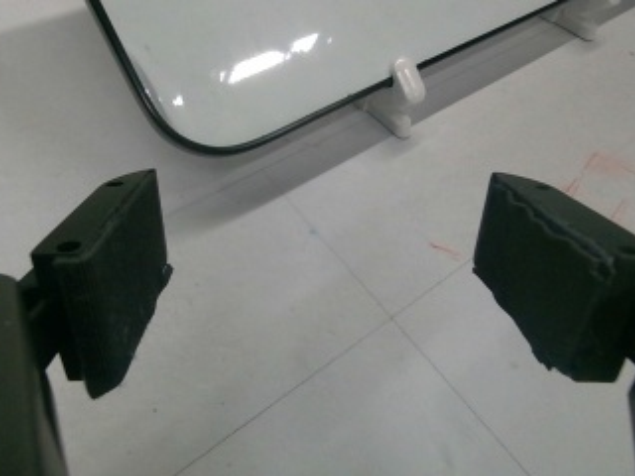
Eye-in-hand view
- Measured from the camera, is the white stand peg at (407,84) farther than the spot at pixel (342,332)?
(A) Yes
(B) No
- (A) Yes
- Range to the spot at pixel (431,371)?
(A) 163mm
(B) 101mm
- (A) 163mm
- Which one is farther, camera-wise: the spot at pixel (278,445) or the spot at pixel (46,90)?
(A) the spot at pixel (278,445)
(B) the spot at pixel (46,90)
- (B) the spot at pixel (46,90)
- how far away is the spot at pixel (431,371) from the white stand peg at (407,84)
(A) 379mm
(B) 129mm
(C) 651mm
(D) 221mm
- (B) 129mm
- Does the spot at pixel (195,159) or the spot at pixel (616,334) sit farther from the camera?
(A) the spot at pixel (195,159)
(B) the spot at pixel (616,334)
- (A) the spot at pixel (195,159)
